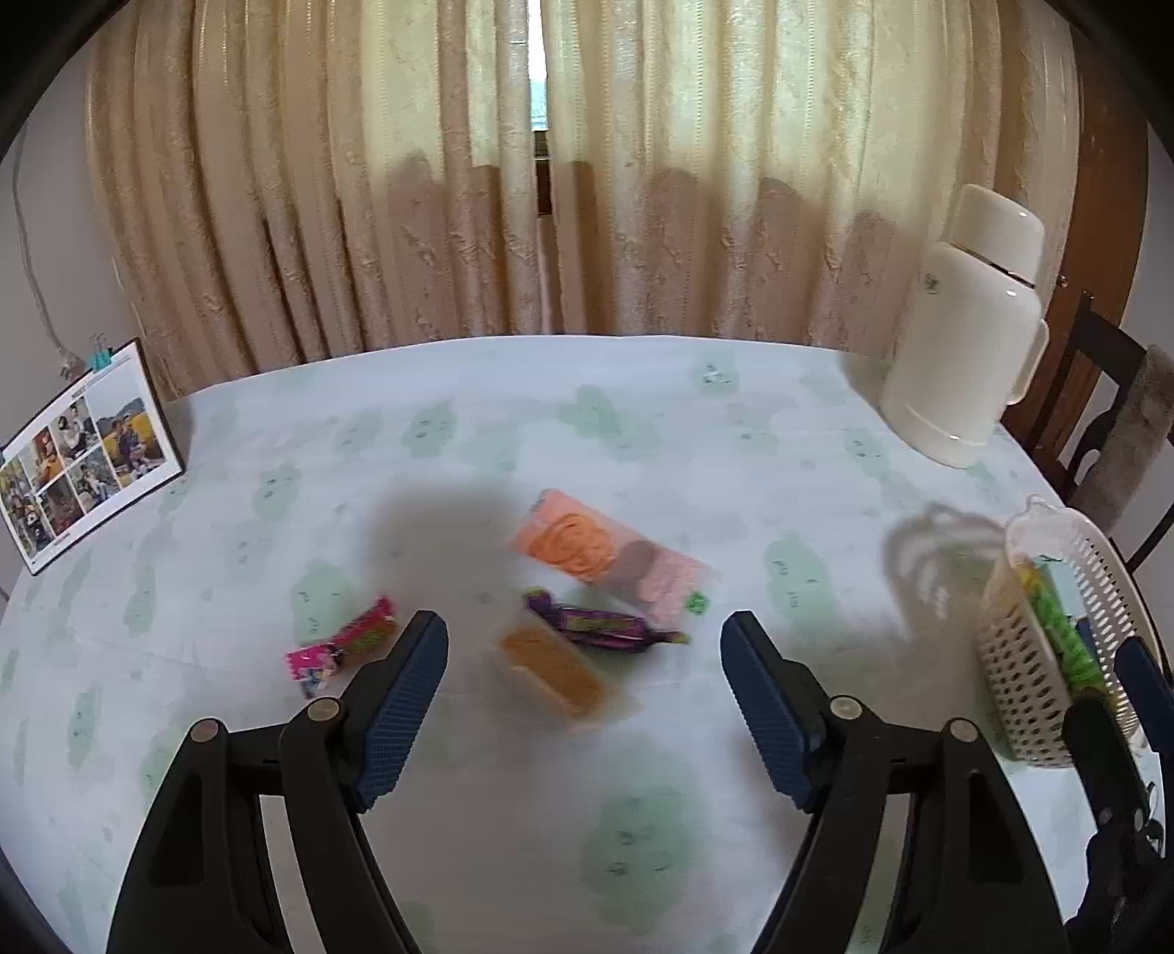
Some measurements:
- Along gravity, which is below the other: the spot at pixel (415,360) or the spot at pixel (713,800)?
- The spot at pixel (713,800) is lower.
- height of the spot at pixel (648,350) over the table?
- It's 2.1 centimeters up.
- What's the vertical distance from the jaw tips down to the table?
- I'd estimate 8.5 centimeters.
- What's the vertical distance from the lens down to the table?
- It's 20.4 centimeters up.
